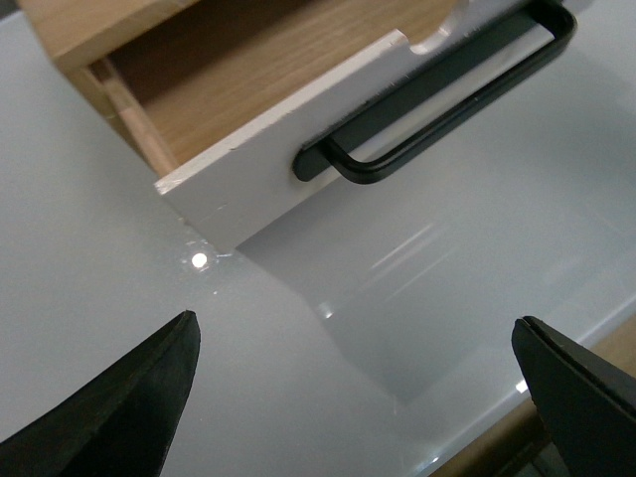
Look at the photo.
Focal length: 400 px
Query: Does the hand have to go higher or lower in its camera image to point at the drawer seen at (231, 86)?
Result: For pointing at the drawer, the required shift in the wrist image is up.
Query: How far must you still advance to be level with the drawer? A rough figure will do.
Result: Measured along the approach axis, the fingertips are short of the drawer by 0.22 m.
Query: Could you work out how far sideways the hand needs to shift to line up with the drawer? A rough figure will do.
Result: Relative to the jaws, the side-to-side position of the drawer is 0.07 m left.
